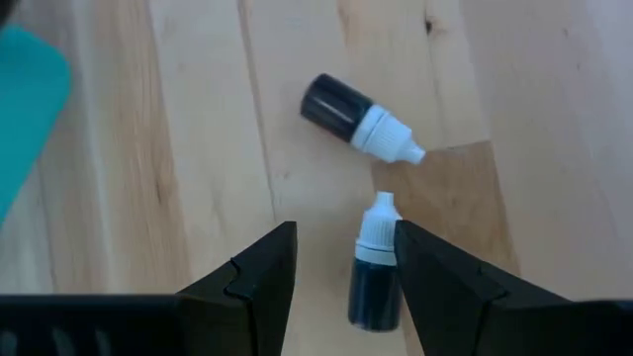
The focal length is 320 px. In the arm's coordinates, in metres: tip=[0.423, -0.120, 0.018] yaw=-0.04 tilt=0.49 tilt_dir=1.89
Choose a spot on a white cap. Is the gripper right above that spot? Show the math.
White cap: at (374, 242)
Going straight down, the gripper lands at: (353, 234)
Gap right in the image: about 0.009 m
Gap up in the image: about -0.002 m
Image right, in the arm's axes = (cos(yaw), sin(yaw)) = (cos(-0.04), sin(-0.04)) = (0.999, -0.040)
Image up, in the arm's axes = (-sin(yaw), cos(yaw)) = (0.040, 0.999)
Move = gap right * image right + gap up * image up = 0.009 * (0.999, -0.040) + (-0.002) * (0.040, 0.999) = (0.009, -0.002) m
Goal = tip + move = (0.423, -0.120) + (0.009, -0.002) = (0.432, -0.122) m
Length of the move = sqrt(0.009^2 + (-0.002)^2) = 0.009 m
Lined up (within 0.02 m)? 0.009 < 0.02, so yes
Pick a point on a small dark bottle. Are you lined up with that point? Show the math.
Small dark bottle: at (374, 287)
Going straight down, the gripper lands at: (353, 234)
Gap right in the image: about 0.009 m
Gap up in the image: about -0.017 m
Image right, in the arm's axes = (cos(yaw), sin(yaw)) = (cos(-0.04), sin(-0.04)) = (0.999, -0.040)
Image up, in the arm's axes = (-sin(yaw), cos(yaw)) = (0.040, 0.999)
Move = gap right * image right + gap up * image up = 0.009 * (0.999, -0.040) + (-0.017) * (0.040, 0.999) = (0.008, -0.017) m
Goal = tip + move = (0.423, -0.120) + (0.008, -0.017) = (0.431, -0.137) m
Length of the move = sqrt(0.008^2 + (-0.017)^2) = 0.019 m
Lined up (within 0.02 m)? 0.019 < 0.02, so yes
